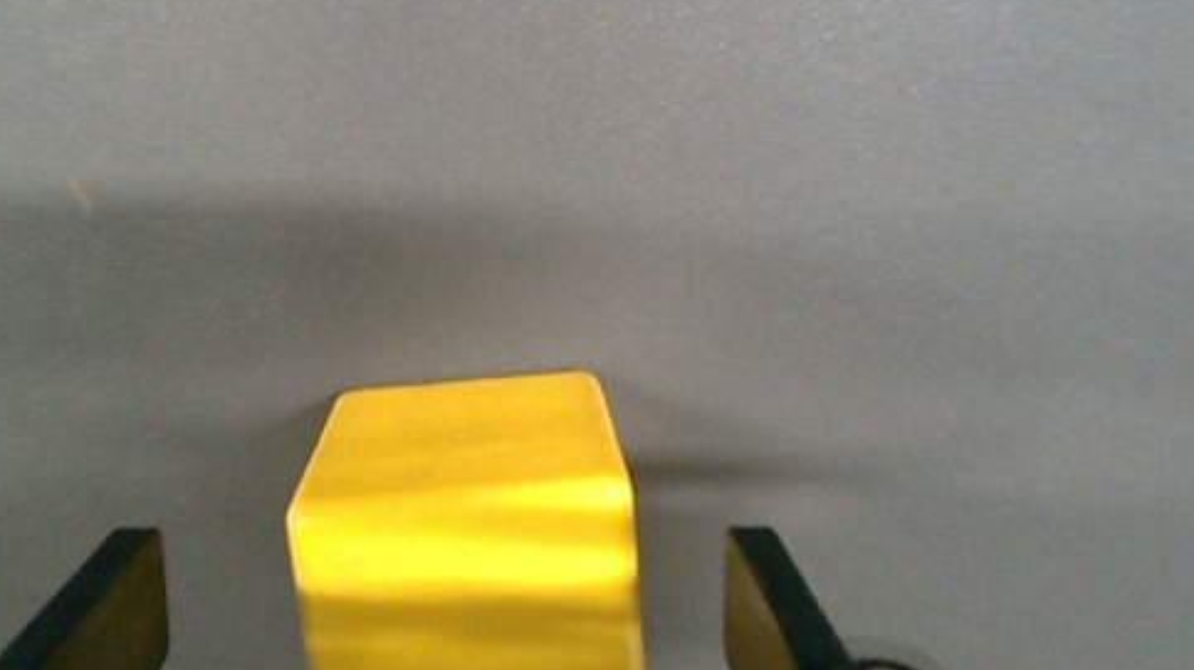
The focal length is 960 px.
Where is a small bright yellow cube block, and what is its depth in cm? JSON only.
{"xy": [463, 510], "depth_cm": 13.0}
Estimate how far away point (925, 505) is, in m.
0.190
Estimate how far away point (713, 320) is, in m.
0.183
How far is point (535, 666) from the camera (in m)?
0.134
